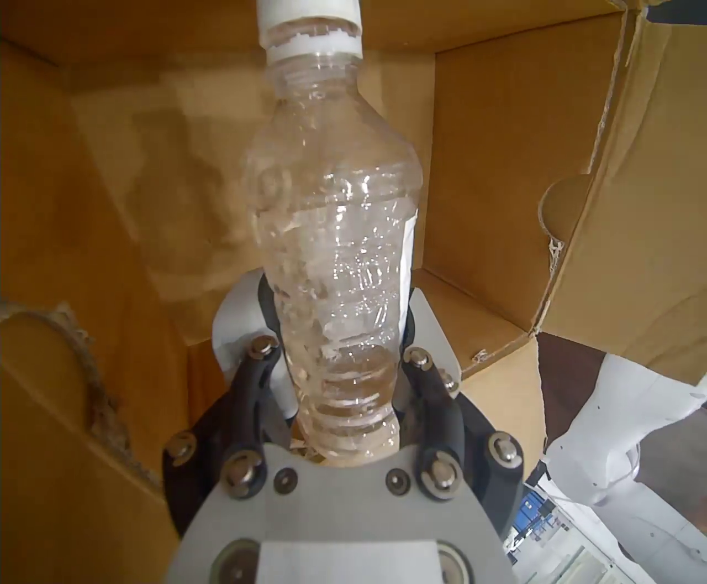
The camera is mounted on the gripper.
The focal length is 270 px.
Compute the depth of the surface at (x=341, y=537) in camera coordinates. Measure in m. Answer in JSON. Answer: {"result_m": 0.050}
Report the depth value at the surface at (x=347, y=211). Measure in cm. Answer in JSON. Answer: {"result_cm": 7.8}
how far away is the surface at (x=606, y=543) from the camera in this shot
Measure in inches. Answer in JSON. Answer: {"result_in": 106.8}
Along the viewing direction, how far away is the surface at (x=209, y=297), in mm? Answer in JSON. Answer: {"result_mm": 243}
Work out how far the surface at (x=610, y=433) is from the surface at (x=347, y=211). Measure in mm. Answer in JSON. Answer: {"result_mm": 495}
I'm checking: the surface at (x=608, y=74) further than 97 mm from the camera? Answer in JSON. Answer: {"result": true}
